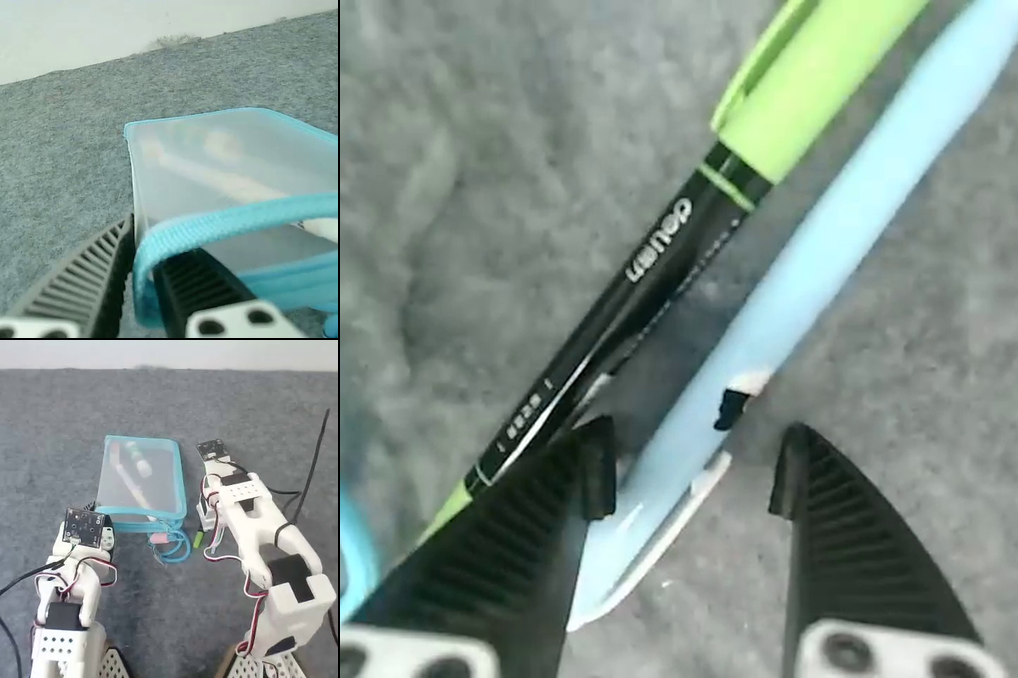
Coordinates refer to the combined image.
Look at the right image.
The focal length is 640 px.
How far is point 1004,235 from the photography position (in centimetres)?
11.0

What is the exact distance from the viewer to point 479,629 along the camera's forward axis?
7.9 cm

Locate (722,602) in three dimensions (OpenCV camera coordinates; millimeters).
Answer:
(9, 55, 133)

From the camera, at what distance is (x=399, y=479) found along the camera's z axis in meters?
0.12

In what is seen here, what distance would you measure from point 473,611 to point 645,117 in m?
0.08

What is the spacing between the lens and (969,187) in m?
0.11

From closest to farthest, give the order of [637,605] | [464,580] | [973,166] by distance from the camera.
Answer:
[464,580] → [973,166] → [637,605]

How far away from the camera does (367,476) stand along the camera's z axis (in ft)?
0.41

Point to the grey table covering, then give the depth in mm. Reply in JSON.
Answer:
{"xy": [997, 354], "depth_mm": 117}

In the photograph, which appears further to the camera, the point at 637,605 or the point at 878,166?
the point at 637,605

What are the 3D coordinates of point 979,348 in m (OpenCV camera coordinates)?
(0.054, 0.002, 0.116)

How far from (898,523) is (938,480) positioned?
3.1 cm

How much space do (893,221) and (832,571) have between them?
5.8 centimetres

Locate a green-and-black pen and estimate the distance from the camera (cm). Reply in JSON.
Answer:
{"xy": [629, 297], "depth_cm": 10.8}

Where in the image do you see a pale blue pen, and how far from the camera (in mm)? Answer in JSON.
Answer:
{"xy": [841, 240], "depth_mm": 103}

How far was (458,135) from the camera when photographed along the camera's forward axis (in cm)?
10.5

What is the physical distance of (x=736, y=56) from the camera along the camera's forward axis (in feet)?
0.33

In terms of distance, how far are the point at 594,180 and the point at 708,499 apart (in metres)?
0.07

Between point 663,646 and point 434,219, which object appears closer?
point 434,219

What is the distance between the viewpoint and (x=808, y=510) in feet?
0.33
